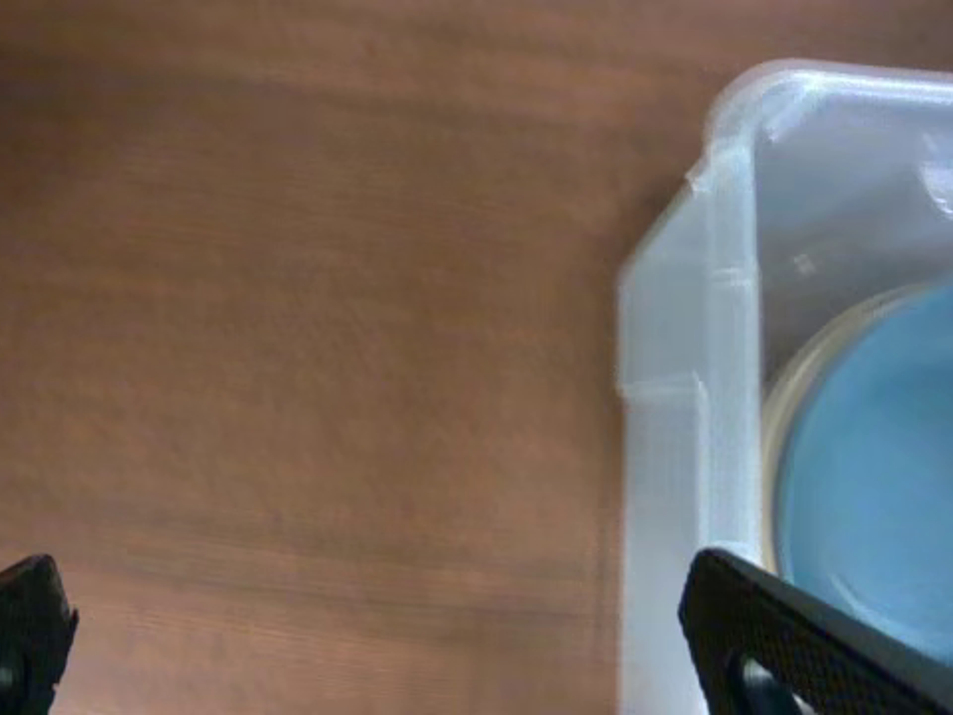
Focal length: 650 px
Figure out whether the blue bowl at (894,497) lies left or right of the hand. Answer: right
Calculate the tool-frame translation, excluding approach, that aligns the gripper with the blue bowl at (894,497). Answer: 23.2 cm to the right; 11.2 cm down
